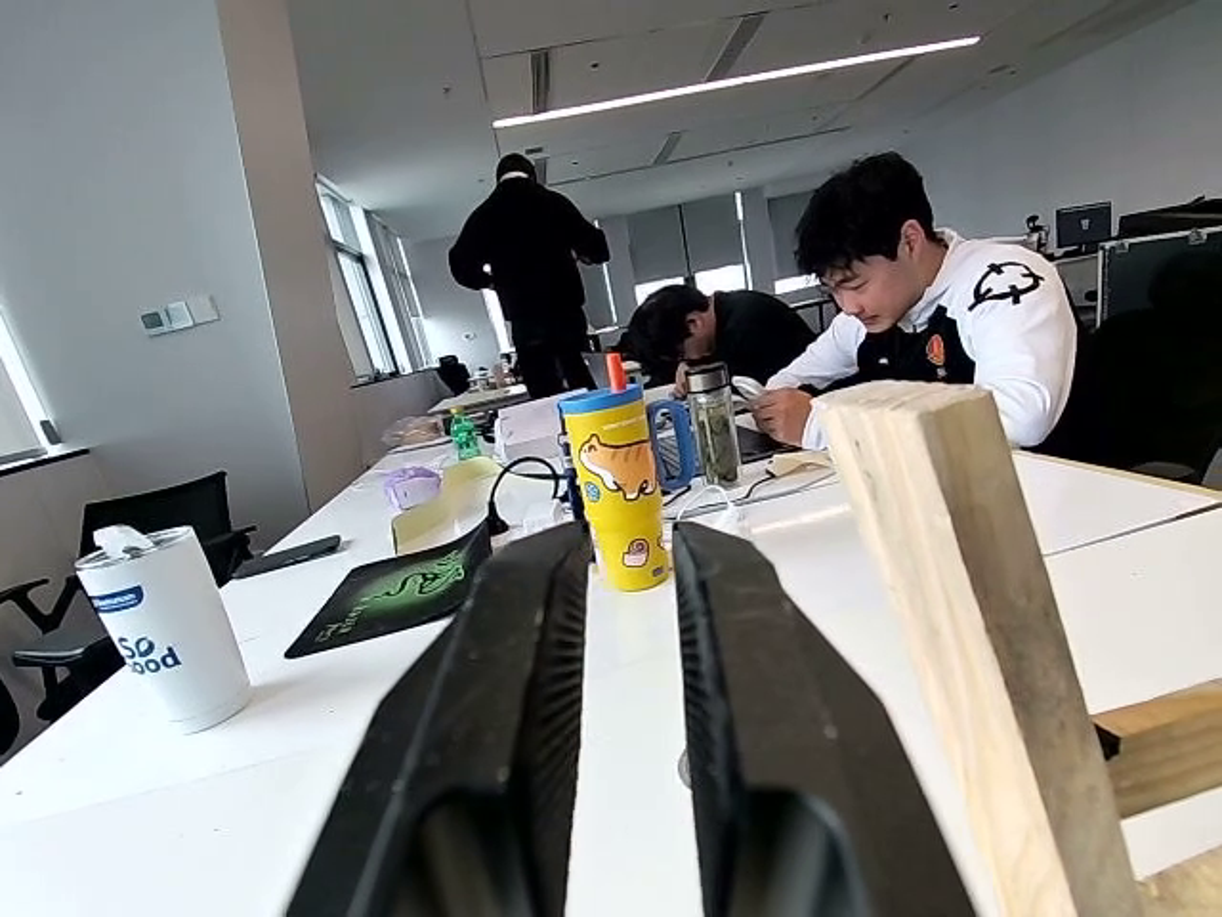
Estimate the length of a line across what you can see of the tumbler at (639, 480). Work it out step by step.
Physical span ≈ 19.8 cm
Endpoints: (620, 393), (662, 579)
Span in pixels = √((662 - 620)² + (579 - 393)²) = 191 px
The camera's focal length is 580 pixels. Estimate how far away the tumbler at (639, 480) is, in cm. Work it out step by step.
Distance = focal length × physical span / span in pixels = 580 × 19.8 / 191 = 60.1 cm
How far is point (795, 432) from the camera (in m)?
0.976
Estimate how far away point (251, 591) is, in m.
0.860
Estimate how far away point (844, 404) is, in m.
0.126
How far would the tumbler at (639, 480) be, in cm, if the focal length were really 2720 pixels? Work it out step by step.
Distance = focal length × physical span / span in pixels = 2720 × 19.8 / 191 = 282.0 cm
